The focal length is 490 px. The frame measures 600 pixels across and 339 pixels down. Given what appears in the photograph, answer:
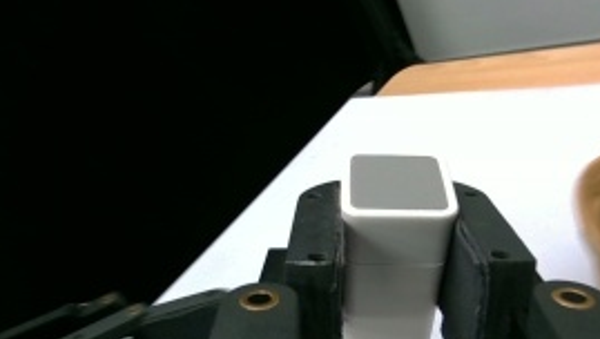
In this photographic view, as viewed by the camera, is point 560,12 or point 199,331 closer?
point 199,331

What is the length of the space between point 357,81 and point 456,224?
1546 millimetres

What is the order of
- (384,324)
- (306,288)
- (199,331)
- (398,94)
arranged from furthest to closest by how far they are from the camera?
1. (398,94)
2. (199,331)
3. (384,324)
4. (306,288)

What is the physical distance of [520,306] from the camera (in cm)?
7.2

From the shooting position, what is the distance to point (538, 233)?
0.29 meters

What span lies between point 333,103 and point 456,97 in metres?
1.07

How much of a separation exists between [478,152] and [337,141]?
0.611 feet

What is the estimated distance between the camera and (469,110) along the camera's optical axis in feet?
1.44

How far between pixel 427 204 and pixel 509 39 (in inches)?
64.18

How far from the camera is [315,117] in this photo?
1498 millimetres

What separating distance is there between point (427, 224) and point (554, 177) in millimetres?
276

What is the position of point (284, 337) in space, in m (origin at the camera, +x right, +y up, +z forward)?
(-0.002, -0.021, 0.060)

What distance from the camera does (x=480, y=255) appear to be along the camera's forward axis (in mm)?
73

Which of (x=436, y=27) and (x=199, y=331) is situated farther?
(x=436, y=27)

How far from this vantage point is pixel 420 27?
1.71m

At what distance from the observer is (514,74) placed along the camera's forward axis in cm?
48.1

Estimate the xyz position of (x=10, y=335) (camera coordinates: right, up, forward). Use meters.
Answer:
(-0.118, -0.068, 0.207)

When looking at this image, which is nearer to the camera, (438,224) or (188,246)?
(438,224)

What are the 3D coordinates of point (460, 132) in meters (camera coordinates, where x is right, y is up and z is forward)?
(0.143, 0.033, 0.422)

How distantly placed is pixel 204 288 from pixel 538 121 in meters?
0.33

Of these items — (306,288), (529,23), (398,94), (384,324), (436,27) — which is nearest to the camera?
(306,288)

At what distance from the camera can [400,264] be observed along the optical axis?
0.09m

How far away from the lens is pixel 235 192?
134.9 centimetres
